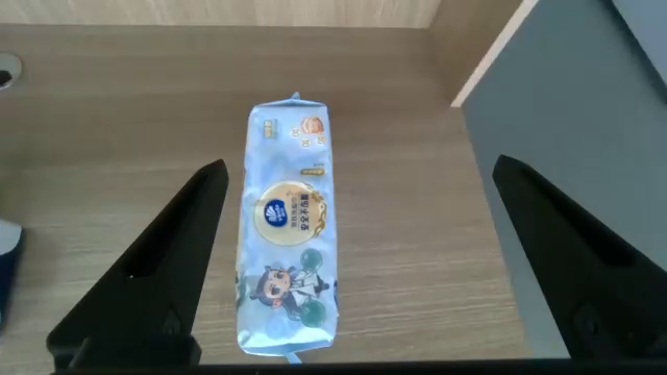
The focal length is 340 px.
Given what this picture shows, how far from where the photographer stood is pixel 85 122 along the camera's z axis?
1.374 ft

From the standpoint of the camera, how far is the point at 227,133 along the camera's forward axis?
43.7 cm

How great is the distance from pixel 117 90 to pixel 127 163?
112mm

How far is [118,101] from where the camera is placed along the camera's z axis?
0.436 metres

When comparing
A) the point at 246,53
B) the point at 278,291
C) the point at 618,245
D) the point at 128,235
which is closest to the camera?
the point at 618,245

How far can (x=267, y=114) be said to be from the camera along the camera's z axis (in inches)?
13.41

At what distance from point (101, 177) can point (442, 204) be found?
413 mm

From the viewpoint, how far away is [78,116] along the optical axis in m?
0.421

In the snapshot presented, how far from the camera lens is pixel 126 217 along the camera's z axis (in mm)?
378

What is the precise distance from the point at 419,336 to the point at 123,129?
429 mm

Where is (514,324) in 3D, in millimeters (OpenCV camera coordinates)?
(211, 160, 395)

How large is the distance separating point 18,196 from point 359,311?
15.67 inches

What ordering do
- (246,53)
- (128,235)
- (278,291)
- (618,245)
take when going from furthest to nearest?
(246,53) → (128,235) → (278,291) → (618,245)

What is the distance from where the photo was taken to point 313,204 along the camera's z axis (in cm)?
30.7

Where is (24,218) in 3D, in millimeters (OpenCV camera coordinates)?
(-334, 33, 366)

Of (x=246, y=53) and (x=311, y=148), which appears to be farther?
(x=246, y=53)

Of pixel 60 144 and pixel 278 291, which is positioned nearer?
pixel 278 291

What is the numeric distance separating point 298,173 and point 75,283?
0.845ft

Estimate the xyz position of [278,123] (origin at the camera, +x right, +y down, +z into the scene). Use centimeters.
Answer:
(-5.4, -6.4, 33.9)

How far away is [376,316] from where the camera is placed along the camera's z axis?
0.374m

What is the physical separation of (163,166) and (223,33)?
0.726 feet

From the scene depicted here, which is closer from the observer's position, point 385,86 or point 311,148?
point 311,148

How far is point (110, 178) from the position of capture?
1.292 ft
